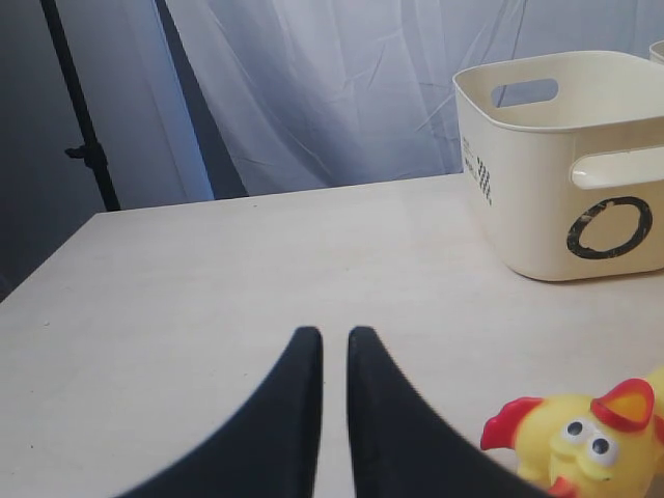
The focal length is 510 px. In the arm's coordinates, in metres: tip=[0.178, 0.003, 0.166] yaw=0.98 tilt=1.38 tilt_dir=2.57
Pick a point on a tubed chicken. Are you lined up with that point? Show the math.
Tubed chicken: at (582, 446)
Going straight down, the gripper lands: below the image
Error right in the image ≈ 0.097 m
Error up in the image ≈ 0.062 m
Image right, in the arm's axes = (cos(yaw), sin(yaw)) = (cos(0.98), sin(0.98)) = (0.557, 0.830)
Image up, in the arm's axes = (-sin(yaw), cos(yaw)) = (-0.830, 0.557)
Move = error right × image right + error up × image up = 0.097 × (0.557, 0.830) + 0.062 × (-0.830, 0.557) = (0.003, 0.115) m
Goal = tip + move = (0.178, 0.003) + (0.003, 0.115) = (0.181, 0.118) m
Distance to move = √(0.003² + 0.115²) = 0.115 m
Lined up (within 0.02 m)? 0.115 ≥ 0.02, so no
